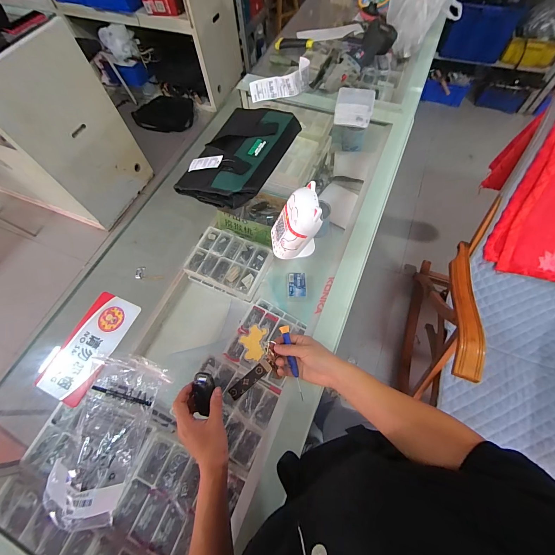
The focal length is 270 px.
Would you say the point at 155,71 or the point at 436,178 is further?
the point at 155,71

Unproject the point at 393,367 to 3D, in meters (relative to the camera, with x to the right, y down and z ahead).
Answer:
(0.555, 0.428, 1.271)

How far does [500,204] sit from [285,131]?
80.9 cm

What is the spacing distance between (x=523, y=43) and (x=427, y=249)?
1466 mm

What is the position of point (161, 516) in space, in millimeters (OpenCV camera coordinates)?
(-226, 467, 520)

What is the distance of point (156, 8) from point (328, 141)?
64.80 inches

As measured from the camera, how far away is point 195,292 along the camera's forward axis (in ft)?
2.924

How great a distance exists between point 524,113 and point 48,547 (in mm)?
3056

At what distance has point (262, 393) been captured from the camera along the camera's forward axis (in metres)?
0.677

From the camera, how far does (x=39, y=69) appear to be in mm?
1156

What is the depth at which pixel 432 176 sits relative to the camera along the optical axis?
1760 mm

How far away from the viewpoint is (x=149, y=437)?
577 millimetres

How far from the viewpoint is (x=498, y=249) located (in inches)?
38.73

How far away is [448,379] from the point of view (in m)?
0.897

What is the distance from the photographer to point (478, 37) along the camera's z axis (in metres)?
1.717

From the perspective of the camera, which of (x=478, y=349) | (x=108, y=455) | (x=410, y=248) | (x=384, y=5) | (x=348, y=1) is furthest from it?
(x=410, y=248)

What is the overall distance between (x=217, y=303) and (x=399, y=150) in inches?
27.97

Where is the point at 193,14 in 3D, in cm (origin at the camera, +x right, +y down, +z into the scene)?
(-51.3, -161.1, 163.5)

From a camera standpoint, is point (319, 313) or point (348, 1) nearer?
point (319, 313)

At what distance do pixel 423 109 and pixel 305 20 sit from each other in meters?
1.378

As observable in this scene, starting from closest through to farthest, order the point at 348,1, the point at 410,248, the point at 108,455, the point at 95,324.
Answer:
the point at 108,455
the point at 95,324
the point at 348,1
the point at 410,248

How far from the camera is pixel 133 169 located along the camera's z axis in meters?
1.723

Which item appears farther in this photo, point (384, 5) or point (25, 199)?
point (25, 199)
